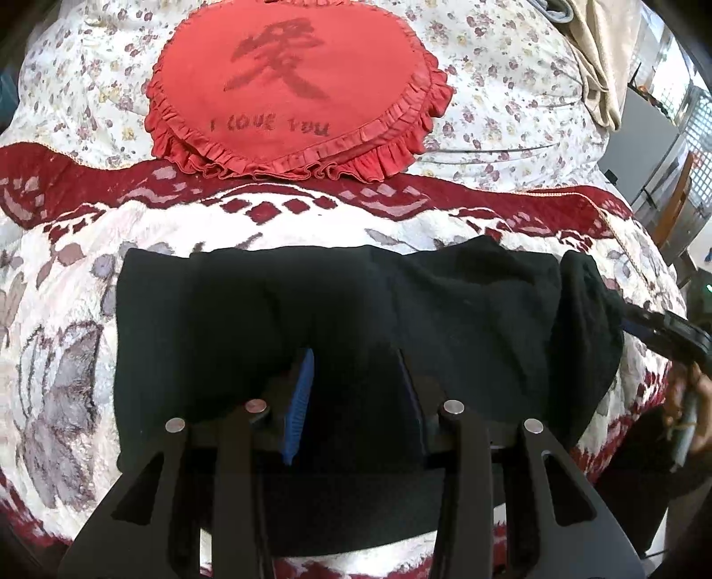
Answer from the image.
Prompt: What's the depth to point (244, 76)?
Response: 213 mm

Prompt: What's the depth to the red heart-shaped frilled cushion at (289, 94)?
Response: 235 mm

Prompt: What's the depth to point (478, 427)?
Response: 66 mm

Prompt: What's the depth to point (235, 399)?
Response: 104 mm

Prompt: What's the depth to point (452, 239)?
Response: 260 mm

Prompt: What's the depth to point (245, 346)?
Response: 117 mm

